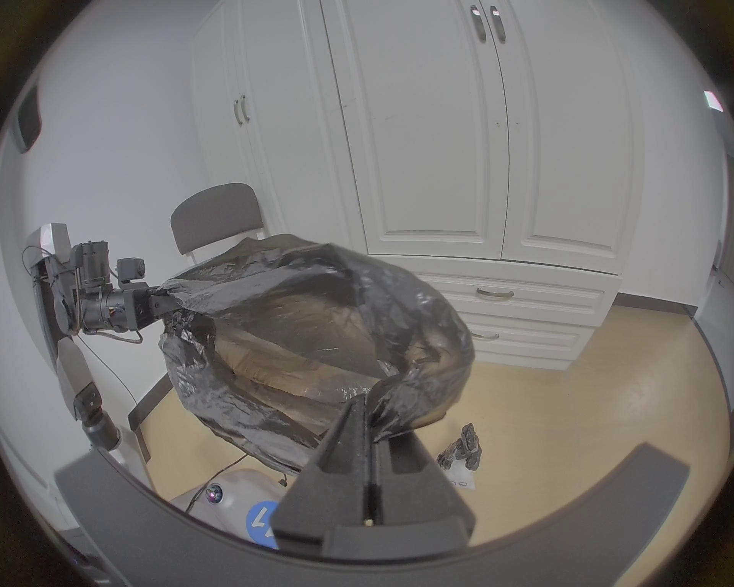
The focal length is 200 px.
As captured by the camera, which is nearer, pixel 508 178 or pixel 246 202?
pixel 508 178

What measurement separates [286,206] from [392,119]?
0.465 m

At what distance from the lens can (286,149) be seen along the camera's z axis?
1.721 feet

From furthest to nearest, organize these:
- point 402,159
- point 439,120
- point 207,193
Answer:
point 207,193
point 402,159
point 439,120

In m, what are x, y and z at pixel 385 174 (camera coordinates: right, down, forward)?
(0.051, -0.318, 0.472)

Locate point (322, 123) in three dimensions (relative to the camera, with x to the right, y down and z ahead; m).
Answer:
(-0.123, -0.481, 0.442)

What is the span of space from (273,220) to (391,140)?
0.540m

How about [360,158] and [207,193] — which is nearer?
[360,158]

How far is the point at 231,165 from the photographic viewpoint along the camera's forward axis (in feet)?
2.096

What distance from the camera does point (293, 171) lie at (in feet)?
1.854

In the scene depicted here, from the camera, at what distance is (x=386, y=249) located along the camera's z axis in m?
0.604

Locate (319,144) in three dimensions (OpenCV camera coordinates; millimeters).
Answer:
(-136, -437, 483)

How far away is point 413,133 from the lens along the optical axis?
38.6 centimetres

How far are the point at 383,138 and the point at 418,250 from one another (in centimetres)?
31.9

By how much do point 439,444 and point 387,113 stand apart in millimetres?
923

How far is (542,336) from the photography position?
52.0 cm

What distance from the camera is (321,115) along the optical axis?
0.428 metres

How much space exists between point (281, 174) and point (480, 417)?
1062mm

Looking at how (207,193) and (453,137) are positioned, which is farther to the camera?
(207,193)

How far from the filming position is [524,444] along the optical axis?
0.413m

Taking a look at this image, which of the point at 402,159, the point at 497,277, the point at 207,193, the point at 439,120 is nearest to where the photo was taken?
the point at 439,120

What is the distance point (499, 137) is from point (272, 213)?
0.775 metres

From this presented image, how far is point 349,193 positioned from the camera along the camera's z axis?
21.39 inches
